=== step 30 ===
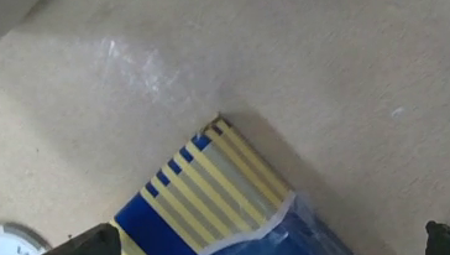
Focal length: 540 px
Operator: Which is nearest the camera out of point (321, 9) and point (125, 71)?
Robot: Point (321, 9) is closer.
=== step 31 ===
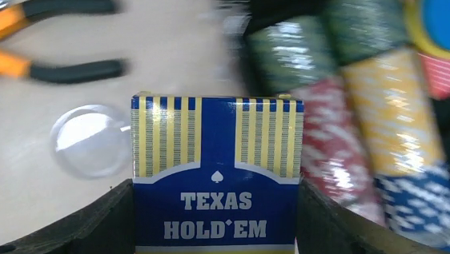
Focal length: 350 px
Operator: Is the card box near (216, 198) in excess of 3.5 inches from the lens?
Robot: Yes
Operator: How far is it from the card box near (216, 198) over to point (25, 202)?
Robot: Around 6.7 inches.
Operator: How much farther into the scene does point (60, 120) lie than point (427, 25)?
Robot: Depth difference is 1.6 inches.
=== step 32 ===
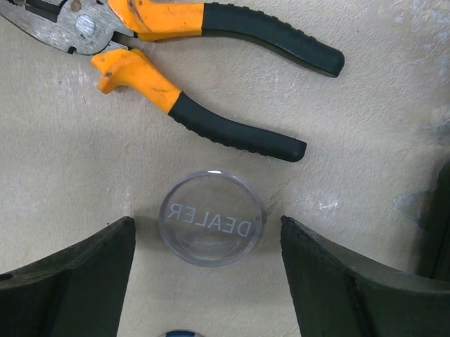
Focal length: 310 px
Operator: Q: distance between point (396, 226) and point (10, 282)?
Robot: 6.4 inches
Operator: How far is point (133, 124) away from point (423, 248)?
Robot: Around 6.2 inches.
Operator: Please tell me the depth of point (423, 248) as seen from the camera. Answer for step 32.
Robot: About 6.3 inches.
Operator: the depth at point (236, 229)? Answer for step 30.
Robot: 5.8 inches.
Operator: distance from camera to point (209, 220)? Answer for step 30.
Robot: 5.9 inches or so.
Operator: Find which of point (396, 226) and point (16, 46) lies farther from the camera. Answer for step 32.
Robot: My answer is point (396, 226).
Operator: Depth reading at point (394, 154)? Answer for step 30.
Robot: Its depth is about 5.9 inches.
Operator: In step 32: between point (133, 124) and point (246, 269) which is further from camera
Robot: Point (246, 269) is further away.
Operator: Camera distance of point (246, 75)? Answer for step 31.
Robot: Roughly 8.1 inches.
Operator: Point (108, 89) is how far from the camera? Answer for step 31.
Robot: 8.9 inches from the camera.
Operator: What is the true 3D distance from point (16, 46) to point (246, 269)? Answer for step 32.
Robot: roughly 5.9 inches
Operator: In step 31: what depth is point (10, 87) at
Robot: 8.9 inches.
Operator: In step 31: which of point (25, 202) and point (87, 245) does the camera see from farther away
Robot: It's point (25, 202).
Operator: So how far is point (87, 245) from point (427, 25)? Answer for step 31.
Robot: Roughly 7.7 inches in a straight line.
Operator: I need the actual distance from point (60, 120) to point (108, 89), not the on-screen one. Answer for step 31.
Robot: Approximately 1.5 inches.
